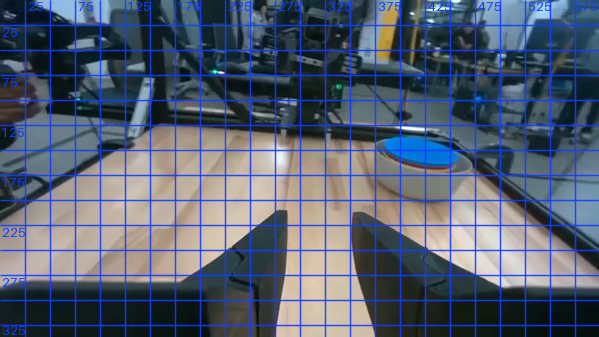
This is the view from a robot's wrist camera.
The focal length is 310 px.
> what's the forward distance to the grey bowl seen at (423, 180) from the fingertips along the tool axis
13.2 inches
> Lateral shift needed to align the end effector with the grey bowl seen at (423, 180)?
Right 7.2 inches
